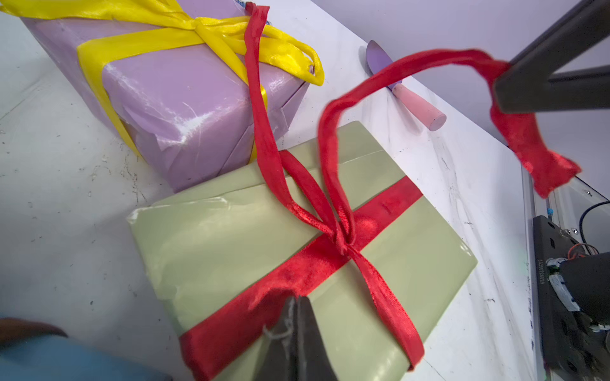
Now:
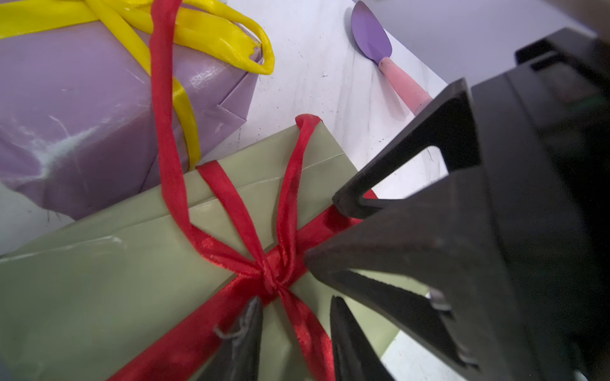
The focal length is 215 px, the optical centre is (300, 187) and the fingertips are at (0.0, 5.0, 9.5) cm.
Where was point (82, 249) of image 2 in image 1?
[201, 204]
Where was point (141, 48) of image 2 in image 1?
[236, 62]
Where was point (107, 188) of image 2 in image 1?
[203, 166]
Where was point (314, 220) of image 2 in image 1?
[369, 199]
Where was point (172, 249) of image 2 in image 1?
[264, 211]
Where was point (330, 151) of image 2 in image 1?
[372, 146]
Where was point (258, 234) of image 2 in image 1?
[330, 204]
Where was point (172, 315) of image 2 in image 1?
[270, 261]
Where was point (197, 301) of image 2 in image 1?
[285, 255]
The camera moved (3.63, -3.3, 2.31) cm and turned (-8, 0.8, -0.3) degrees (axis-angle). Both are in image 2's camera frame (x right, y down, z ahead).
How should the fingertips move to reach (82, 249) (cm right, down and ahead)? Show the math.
Match in image 1: (201, 204)
Lens distortion: small
With the camera's turn undone = (201, 204) rotated by (8, -0.8, 0.3) degrees = (197, 173)
Parallax in x = 197 − 82 = 115 px
Pixels from centre = 197 − 300 = -103 px
Depth = (focal length × move right − pixels from centre × move ahead) ÷ parallax = (215 × 3.63 − (-103) × 2.31) ÷ 115 = (780.45 − (-237.93)) ÷ 115 = 1018.38 ÷ 115 = 8.9 cm
Right of the camera ≈ -9.0 cm
Down from the camera ≈ 2.4 cm
From the fingertips = (right, down, depth) − fingertips = (-9.0, 2.4, 8.9) − (0.0, 5.0, 9.5) = (-9.0, -2.6, -0.6) cm
Between the fingers? no
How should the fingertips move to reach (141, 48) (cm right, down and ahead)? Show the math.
Match in image 1: (236, 62)
Lens distortion: small
With the camera's turn undone = (236, 62) rotated by (8, -0.8, 0.3) degrees = (227, 17)
Parallax in x = 227 − 141 = 86 px
Pixels from centre = 227 − 300 = -73 px
Depth = (focal length × move right − pixels from centre × move ahead) ÷ parallax = (215 × 3.63 − (-73) × 2.31) ÷ 86 = (780.45 − (-168.63)) ÷ 86 = 949.08 ÷ 86 = 11.0 cm
Right of the camera ≈ -8.2 cm
Down from the camera ≈ -6.7 cm
From the fingertips = (right, down, depth) − fingertips = (-8.2, -6.7, 11.0) − (0.0, 5.0, 9.5) = (-8.2, -11.7, 1.5) cm
Between the fingers? no
